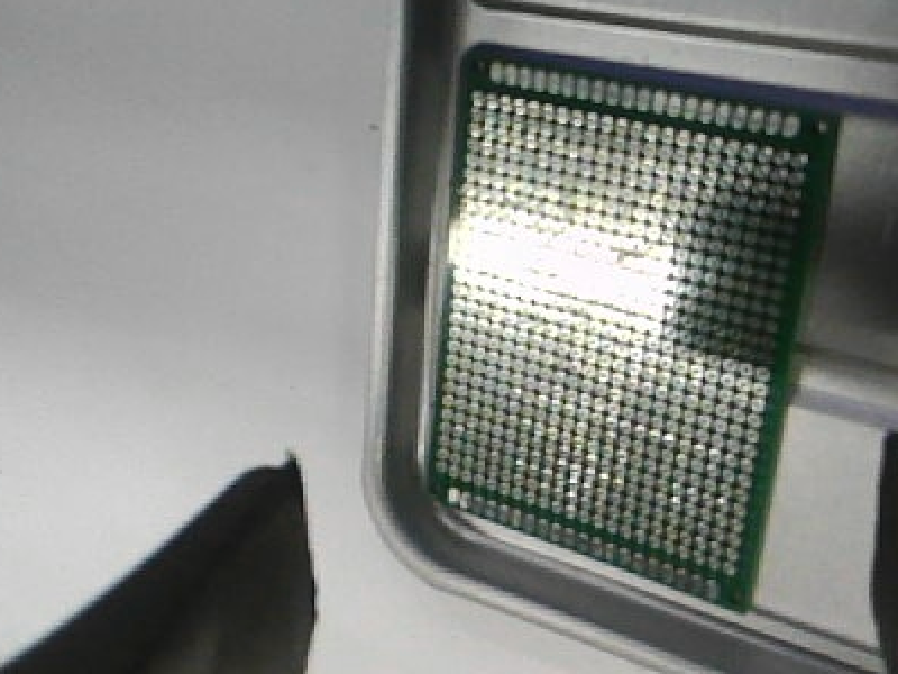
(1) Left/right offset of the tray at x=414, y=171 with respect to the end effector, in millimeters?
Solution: 29 mm to the left
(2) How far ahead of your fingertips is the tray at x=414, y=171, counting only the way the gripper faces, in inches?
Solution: approximately 3.0 in
